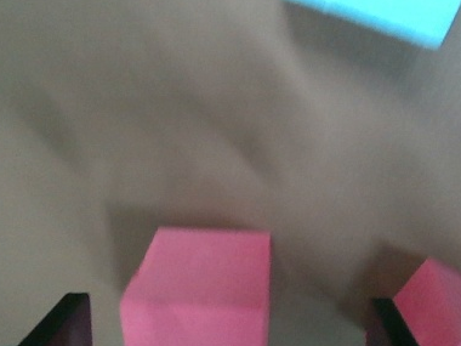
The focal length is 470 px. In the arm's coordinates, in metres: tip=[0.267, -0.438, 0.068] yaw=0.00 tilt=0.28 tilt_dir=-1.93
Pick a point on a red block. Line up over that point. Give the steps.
Red block: pixel (195, 302)
Spot straight below the gripper: (254, 215)
Error right in the picture ~ -0.017 m
Error up in the picture ~ -0.007 m
Picture right, in the arm's axes = (cos(yaw), sin(yaw)) = (cos(0.00), sin(0.00)) = (1.000, 0.000)
Picture up, in the arm's axes = (-sin(yaw), cos(yaw)) = (0.000, 1.000)
Move = error right * picture right + error up * picture up = -0.017 * (1.000, 0.000) + (-0.007) * (0.000, 1.000) = (-0.017, -0.007) m
Goal = tip + move = (0.267, -0.438) + (-0.017, -0.007) = (0.250, -0.445) m
Length of the move = sqrt((-0.017)**2 + (-0.007)**2) = 0.018 m
Lined up before moving (within 0.02 m)? 0.018 < 0.02, so yes
